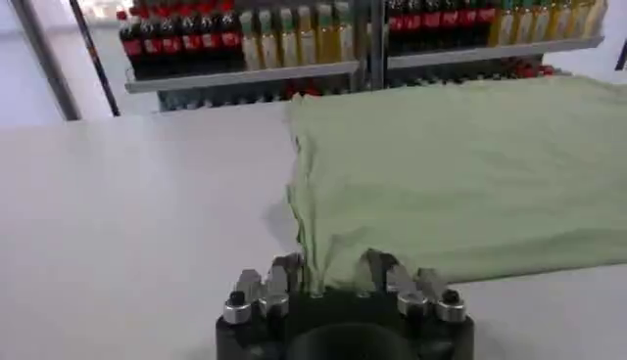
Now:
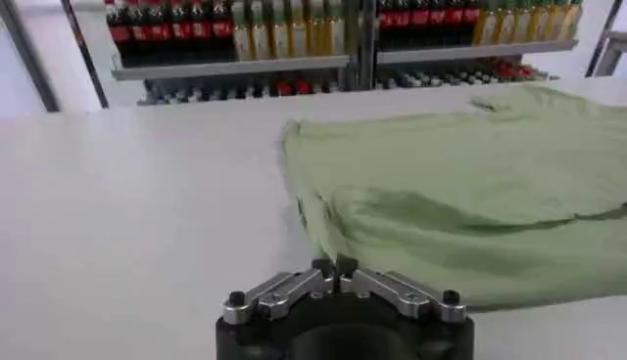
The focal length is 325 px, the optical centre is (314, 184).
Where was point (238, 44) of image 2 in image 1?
[247, 54]
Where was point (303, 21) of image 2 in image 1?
[311, 28]
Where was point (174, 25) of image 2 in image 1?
[184, 37]
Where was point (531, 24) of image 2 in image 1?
[551, 22]
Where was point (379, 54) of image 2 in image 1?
[389, 58]
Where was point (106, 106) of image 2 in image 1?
[117, 114]
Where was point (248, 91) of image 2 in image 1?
[258, 98]
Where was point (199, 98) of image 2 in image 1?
[210, 106]
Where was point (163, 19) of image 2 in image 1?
[173, 31]
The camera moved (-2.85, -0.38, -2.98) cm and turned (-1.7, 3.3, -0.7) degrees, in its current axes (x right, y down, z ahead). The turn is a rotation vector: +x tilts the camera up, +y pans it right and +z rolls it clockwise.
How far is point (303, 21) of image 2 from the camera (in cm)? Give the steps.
Same point in image 1: (311, 28)
Lens distortion: small
With the camera's turn undone = (311, 28) rotated by (1.7, -3.3, 0.7) degrees = (294, 15)
Disparity in x = 294 - 303 = -9 px, too small to triangulate
Depth ~ 122.0 cm
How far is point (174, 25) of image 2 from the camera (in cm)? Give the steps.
Same point in image 1: (184, 37)
Lens distortion: small
With the camera's turn undone = (184, 37) rotated by (1.7, -3.3, 0.7) degrees = (162, 20)
Disparity in x = 162 - 174 = -12 px
Pixels from centre = 162 - 314 = -152 px
Depth = (focal length * move right - pixels from centre * move ahead) / disparity = (325 * (-2.85) - (-152) * (-2.98)) / (-12) = (-926.25 - 452.96) / (-12) = -1379.21 / (-12) = 114.9 cm
